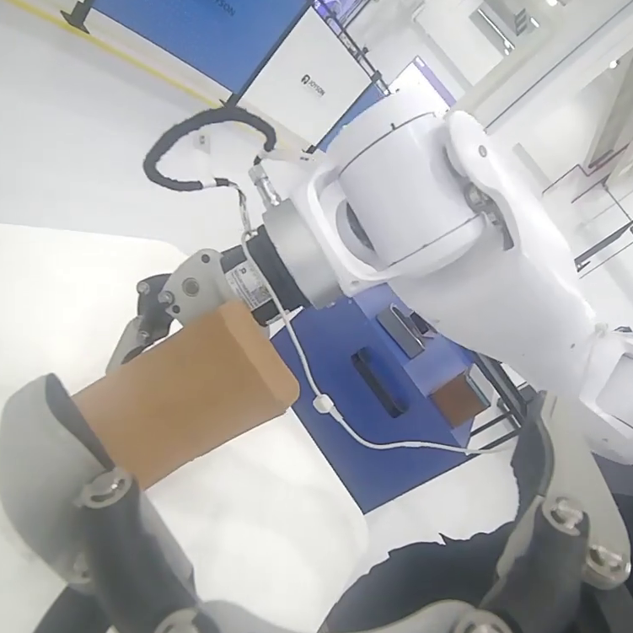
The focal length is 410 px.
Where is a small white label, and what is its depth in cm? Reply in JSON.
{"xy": [246, 283], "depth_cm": 26.2}
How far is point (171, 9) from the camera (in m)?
2.57
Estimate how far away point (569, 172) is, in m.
6.26
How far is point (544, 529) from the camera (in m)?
0.08
